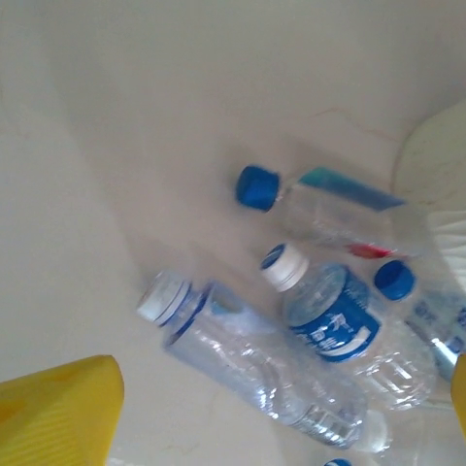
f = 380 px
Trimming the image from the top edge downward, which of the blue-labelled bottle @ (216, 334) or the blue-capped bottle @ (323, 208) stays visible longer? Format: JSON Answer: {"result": "the blue-labelled bottle"}
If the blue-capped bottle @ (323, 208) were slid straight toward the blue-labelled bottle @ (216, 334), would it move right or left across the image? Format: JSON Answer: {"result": "left"}
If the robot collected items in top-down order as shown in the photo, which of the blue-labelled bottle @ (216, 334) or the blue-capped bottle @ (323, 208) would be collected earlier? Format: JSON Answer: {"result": "the blue-capped bottle"}
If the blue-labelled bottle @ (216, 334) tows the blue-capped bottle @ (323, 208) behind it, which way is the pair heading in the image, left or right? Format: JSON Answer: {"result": "left"}
